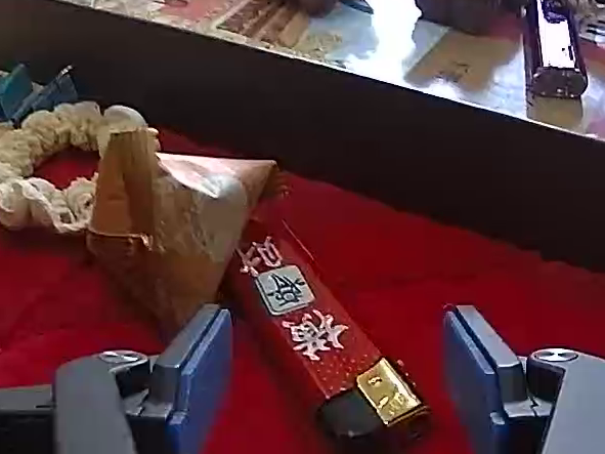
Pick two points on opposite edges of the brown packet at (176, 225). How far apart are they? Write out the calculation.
Real span ≈ 3.8 cm
Endpoints: (96, 189), (234, 252)
Span in pixels = sqrt((234 - 96)^2 + (252 - 189)^2) = 152 px
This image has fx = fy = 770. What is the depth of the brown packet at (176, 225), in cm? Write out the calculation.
Distance = focal length * real span / span in pixels = 770 * 3.8 / 152 = 19.2 cm
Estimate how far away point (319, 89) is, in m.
0.225
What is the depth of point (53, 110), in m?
0.260
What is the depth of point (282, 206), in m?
0.232
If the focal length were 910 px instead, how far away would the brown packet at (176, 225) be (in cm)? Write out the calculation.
Distance = focal length * real span / span in pixels = 910 * 3.8 / 152 = 22.8 cm
